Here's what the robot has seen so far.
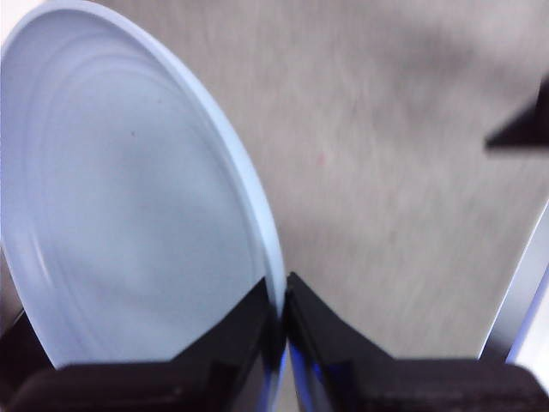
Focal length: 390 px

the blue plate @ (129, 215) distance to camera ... 18 centimeters.
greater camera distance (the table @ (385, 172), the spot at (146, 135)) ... The table @ (385, 172).
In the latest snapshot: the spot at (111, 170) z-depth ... 18 centimeters.
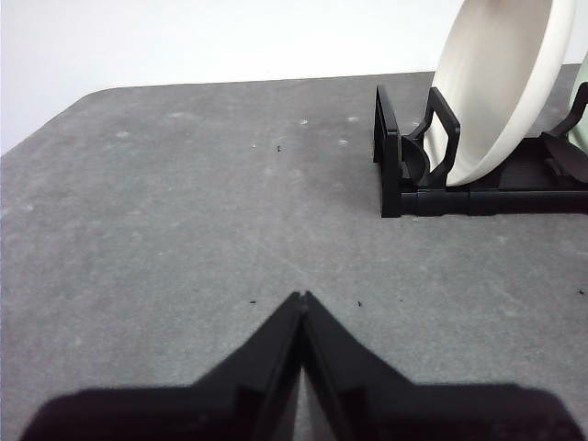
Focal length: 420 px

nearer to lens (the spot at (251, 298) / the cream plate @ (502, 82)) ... The spot at (251, 298).
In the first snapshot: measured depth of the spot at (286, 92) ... 53 centimeters.
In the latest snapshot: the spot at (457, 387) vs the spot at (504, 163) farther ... The spot at (504, 163).
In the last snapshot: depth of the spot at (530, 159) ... 41 centimeters.
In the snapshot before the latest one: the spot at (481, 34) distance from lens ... 53 centimeters.
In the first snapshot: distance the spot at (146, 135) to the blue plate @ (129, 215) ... 4 centimeters.
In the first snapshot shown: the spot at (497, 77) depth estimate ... 50 centimeters.
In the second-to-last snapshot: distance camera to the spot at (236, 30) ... 57 centimeters.
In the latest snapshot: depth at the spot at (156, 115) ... 59 centimeters.
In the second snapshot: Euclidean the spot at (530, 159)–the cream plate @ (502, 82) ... 11 centimeters.
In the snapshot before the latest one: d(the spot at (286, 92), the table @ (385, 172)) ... 17 centimeters.
